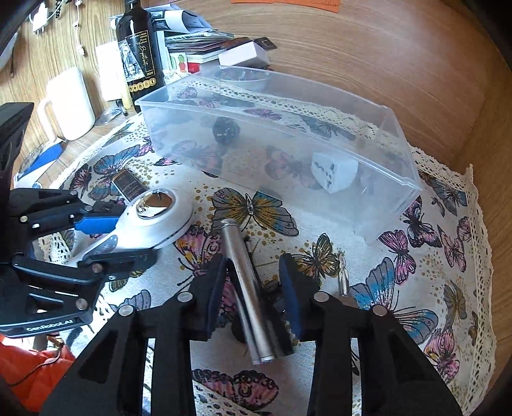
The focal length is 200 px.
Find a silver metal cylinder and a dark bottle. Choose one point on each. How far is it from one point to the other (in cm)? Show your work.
Silver metal cylinder: pixel (264, 347), depth ≈ 8.8 cm
Dark bottle: pixel (150, 78), depth ≈ 25.2 cm
Gap across the image ≈ 35.5 cm
Depth gap = 25.2 - 8.8 = 16.4 cm
Straight-line distance = sqrt(gap across the image^2 + depth gap^2) = sqrt(35.5^2 + 16.4^2) = 39.1 cm
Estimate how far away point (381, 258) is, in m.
0.142
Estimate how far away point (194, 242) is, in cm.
14.8
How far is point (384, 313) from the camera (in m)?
0.060
